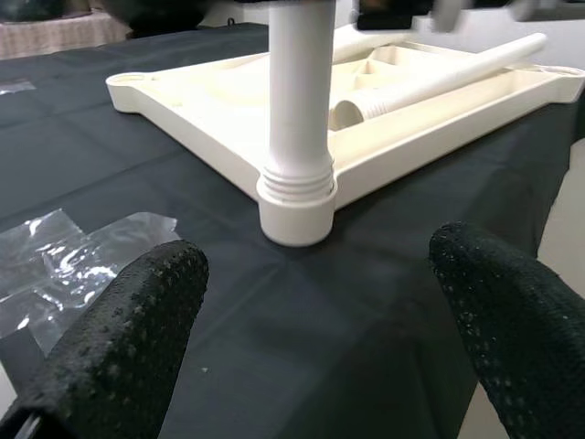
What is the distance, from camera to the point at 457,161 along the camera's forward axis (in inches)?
13.86

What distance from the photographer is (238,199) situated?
297mm

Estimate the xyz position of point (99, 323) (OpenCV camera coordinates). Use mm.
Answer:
(-33, 17, 62)

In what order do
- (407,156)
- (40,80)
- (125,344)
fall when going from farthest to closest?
(40,80)
(407,156)
(125,344)

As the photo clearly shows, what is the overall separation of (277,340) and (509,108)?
13.96 inches

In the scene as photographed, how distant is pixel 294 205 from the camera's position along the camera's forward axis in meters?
0.230

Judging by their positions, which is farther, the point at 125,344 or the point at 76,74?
the point at 76,74

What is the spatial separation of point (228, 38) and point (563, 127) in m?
0.670

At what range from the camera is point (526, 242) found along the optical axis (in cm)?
29.7

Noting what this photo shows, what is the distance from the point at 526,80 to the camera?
43.8cm

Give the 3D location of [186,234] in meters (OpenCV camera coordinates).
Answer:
(-0.075, 0.011, 0.259)

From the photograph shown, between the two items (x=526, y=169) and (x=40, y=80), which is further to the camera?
(x=40, y=80)

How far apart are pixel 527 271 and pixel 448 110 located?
0.329 meters

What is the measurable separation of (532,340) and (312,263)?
174mm

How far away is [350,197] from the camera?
282mm

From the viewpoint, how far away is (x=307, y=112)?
19.9 centimetres

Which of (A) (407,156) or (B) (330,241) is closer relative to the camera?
(B) (330,241)

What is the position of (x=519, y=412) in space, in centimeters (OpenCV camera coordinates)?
(4.1, 3.5, 6.8)

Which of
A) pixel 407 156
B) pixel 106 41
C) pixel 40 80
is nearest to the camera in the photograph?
pixel 407 156

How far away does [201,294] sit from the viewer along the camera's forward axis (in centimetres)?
9.7

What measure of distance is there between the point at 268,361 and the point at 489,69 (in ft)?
1.370

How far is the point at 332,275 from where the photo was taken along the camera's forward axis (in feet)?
0.743
